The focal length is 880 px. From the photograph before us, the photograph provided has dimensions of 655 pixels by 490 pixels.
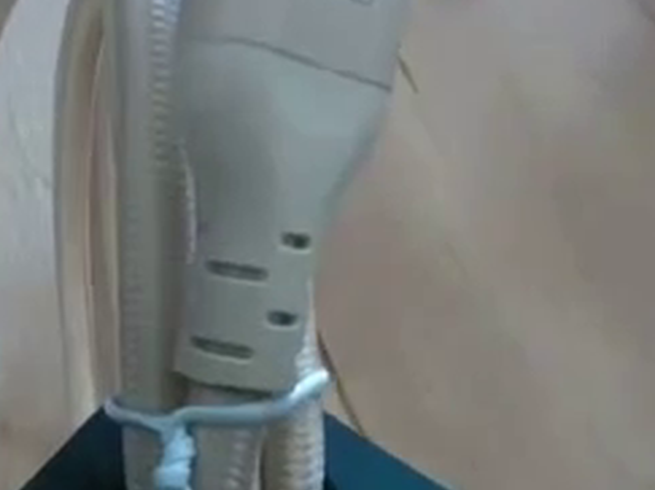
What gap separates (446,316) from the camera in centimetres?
21.6

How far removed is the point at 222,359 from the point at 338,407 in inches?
5.51

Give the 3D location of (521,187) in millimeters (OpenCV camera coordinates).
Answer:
(46, -14, 234)

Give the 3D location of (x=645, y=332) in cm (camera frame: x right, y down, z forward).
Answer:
(6.8, 2.0, 21.2)

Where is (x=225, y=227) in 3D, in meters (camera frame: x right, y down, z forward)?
(-0.008, -0.001, 0.068)

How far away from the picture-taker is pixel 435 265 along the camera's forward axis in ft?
0.732

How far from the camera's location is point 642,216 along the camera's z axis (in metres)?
0.228

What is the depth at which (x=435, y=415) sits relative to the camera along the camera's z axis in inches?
7.97

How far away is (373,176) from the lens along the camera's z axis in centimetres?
23.8

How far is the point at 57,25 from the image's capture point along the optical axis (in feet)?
0.908

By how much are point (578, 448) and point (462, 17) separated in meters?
0.128

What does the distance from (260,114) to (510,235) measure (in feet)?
0.548

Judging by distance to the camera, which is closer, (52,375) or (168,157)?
(168,157)

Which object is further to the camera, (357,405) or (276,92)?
(357,405)

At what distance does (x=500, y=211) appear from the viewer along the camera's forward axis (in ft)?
0.757

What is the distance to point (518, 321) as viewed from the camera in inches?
8.42

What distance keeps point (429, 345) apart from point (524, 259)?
3.2cm

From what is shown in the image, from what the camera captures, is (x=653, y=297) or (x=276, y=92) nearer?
(x=276, y=92)

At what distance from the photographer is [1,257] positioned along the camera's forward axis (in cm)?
23.1
